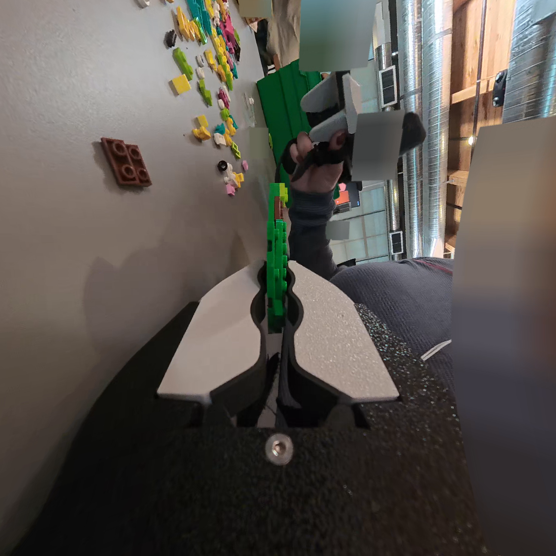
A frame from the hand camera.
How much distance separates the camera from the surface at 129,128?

It's about 10.6cm away.

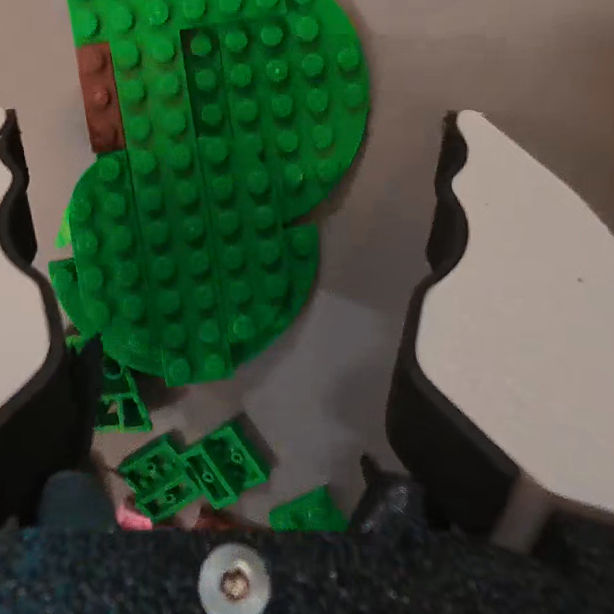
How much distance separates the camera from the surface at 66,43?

It's about 13.6cm away.

